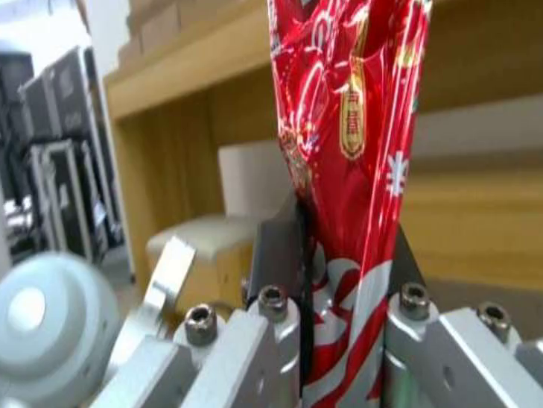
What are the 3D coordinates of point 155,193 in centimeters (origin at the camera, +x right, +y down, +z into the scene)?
(-38.5, -2.5, 123.4)

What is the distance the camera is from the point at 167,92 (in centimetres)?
89.1

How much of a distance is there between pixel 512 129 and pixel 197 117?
0.99 m

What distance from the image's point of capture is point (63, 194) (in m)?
2.54

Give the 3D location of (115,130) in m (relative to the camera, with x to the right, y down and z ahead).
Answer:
(-0.469, -0.166, 1.127)

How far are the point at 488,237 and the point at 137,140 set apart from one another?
104.2 cm

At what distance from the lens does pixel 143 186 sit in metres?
1.20

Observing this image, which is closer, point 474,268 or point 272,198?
point 474,268

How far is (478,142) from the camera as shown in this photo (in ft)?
2.81

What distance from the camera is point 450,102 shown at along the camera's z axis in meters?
0.82

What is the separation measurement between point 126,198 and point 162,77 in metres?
0.37

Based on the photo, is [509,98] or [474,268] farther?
[509,98]

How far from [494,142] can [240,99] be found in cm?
75.9

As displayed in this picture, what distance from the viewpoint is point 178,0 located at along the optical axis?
91.5 cm

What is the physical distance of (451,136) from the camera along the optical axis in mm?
902

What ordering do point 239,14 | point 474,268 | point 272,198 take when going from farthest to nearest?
point 272,198 → point 239,14 → point 474,268

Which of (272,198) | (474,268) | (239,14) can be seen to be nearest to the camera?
(474,268)

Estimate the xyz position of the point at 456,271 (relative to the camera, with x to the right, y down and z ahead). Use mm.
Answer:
(247, 67, 472)

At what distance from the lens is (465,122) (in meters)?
0.88

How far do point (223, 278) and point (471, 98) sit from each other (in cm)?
62.4

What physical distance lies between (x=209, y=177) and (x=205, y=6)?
21.36 inches

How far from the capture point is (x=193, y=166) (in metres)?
1.34

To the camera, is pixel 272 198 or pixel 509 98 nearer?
pixel 509 98
